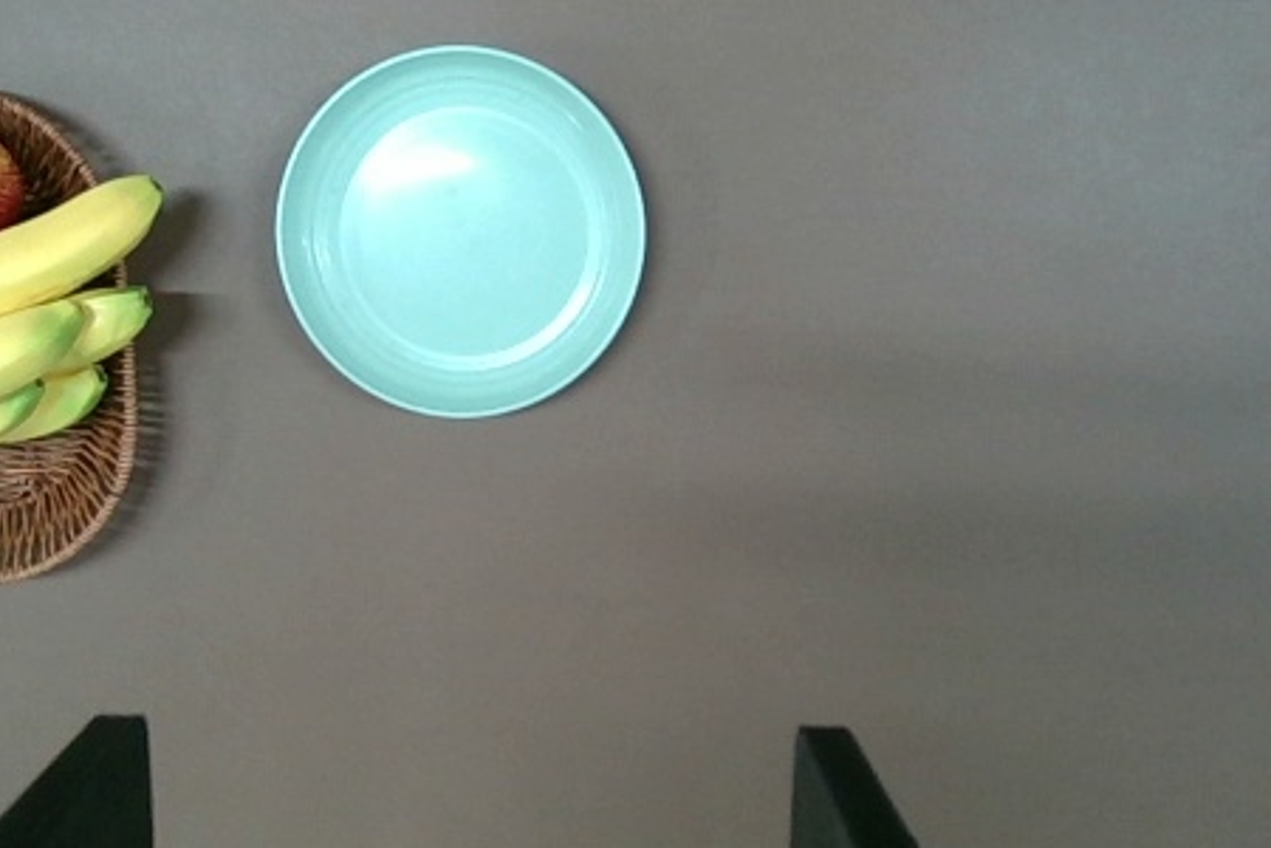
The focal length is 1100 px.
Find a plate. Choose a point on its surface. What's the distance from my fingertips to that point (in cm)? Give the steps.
Where the fingertips would meet: pixel (473, 788), depth: about 16.4 cm
Plate: pixel (458, 233), depth: about 60.5 cm
Ahead = object depth - fingertip depth = 60.5 - 16.4 = 44.1 cm
Right of the fingertips: about -3.6 cm
Down from the fingertips: about -14.0 cm
Distance = sqrt(ahead^2 + right^2 + down^2) = sqrt(44.1^2 + (-3.6)^2 + (-14.0)^2) = 46.4 cm
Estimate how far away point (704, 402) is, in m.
0.622
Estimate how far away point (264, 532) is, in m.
0.641
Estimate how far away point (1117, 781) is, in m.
0.652
